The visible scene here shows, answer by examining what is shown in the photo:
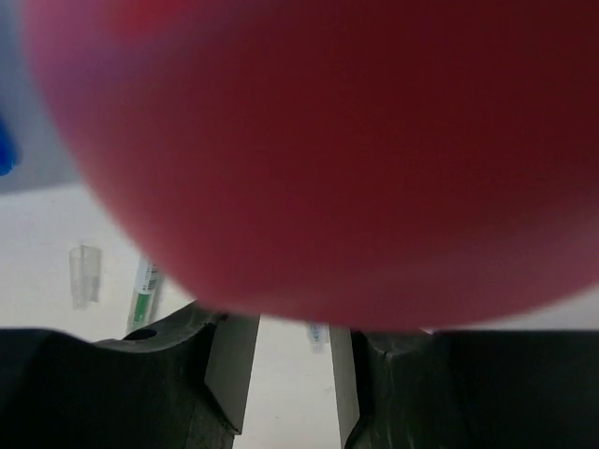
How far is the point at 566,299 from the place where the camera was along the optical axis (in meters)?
0.167

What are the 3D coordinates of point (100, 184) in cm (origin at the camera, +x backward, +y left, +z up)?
(-15.4, 8.8, 1.6)

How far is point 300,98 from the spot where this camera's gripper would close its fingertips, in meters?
0.066

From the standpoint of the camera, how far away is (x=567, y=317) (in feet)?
0.563

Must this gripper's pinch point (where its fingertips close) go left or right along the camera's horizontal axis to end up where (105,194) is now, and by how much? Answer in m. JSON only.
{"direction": "left", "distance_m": 0.081}

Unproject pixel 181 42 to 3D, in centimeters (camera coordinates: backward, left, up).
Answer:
(-12.6, 4.4, 6.2)

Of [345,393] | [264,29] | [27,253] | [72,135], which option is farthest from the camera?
[27,253]

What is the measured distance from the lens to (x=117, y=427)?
0.155 feet

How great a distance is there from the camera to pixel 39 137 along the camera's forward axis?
0.149m

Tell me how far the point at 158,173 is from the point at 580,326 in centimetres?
20.3

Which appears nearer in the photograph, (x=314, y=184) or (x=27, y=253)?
(x=314, y=184)

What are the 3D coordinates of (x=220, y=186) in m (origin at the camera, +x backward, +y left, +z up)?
(-0.140, 0.033, 0.013)

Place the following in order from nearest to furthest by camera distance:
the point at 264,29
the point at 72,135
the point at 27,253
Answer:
1. the point at 264,29
2. the point at 72,135
3. the point at 27,253

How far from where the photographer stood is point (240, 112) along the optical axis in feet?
0.432

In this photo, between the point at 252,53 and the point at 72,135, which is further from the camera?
the point at 72,135

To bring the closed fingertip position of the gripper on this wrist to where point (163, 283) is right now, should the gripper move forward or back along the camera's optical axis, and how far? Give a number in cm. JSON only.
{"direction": "forward", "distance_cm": 2.8}

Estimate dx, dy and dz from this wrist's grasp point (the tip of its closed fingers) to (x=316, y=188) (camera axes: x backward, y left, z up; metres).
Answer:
(0.014, -0.009, 0.031)

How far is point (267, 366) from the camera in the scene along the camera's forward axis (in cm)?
19.7

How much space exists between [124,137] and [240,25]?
0.202 feet

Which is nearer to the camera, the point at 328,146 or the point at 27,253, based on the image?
the point at 328,146

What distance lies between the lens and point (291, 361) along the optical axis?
0.637ft

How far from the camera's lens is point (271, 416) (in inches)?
8.43

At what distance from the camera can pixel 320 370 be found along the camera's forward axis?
0.642 ft

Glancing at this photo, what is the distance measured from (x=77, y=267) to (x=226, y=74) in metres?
0.121

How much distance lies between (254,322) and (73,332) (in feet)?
0.413

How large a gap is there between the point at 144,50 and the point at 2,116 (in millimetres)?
70

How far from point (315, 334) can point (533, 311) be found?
0.104m
